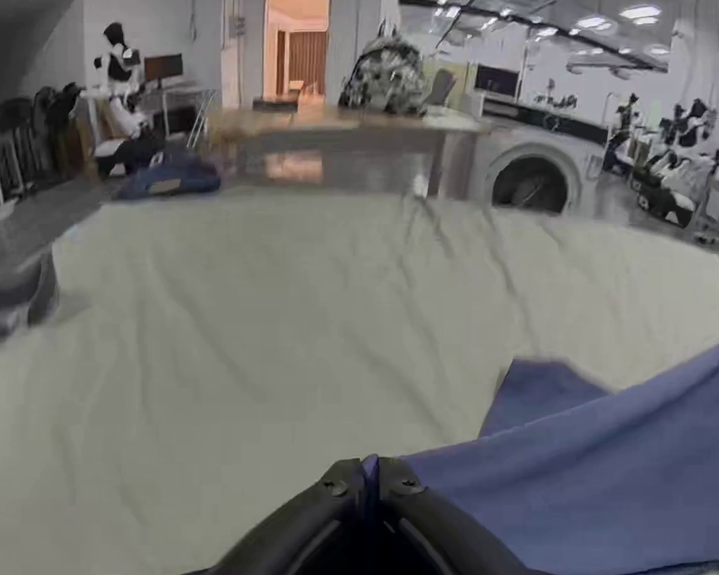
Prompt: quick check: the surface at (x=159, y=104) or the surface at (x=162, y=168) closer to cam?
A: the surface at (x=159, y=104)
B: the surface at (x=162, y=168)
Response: B: the surface at (x=162, y=168)

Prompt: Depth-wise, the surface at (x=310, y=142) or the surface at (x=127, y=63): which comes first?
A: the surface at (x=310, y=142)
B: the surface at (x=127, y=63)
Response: A: the surface at (x=310, y=142)

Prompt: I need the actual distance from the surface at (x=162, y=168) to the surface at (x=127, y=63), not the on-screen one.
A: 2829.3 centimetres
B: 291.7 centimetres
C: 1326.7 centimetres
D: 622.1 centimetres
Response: B: 291.7 centimetres

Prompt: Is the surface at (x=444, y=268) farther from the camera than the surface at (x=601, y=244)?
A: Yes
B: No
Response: B: No

